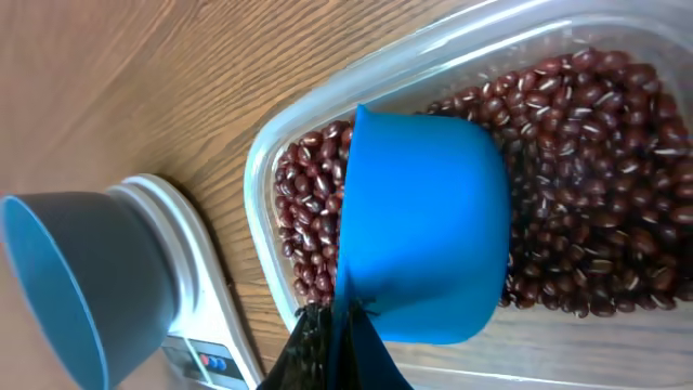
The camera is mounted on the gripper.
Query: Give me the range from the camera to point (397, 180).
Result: 10.3 cm
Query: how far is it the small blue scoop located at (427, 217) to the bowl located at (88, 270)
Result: 22.4 cm
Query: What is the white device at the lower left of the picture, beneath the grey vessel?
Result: It appears to be a digital scale.
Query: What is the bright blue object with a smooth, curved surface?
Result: A blue scoop.
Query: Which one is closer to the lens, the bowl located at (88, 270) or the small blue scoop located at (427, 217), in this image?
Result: the small blue scoop
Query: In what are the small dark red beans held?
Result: The beans are in a clear plastic container.
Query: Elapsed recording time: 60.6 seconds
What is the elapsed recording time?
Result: 60.6 seconds.
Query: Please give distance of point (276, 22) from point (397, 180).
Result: 15.5 cm
